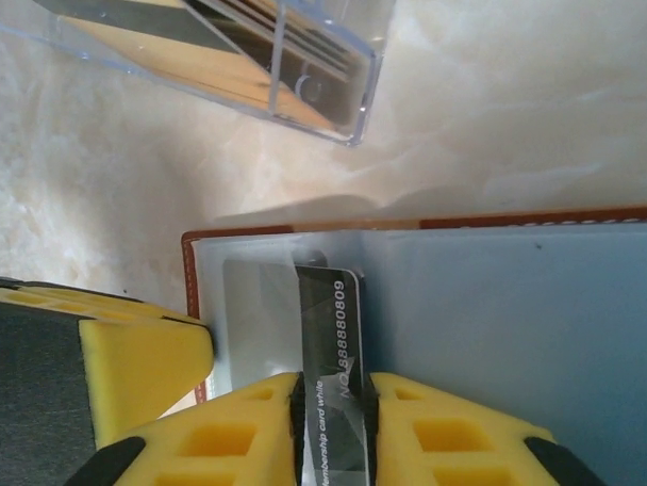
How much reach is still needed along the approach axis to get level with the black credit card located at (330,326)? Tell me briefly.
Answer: 0.4 inches ahead.
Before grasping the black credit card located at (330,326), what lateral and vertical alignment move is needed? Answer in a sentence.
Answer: Move the gripper 0.0 inches left and 0.4 inches up.
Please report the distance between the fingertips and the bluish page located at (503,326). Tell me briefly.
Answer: Roughly 1.6 inches.
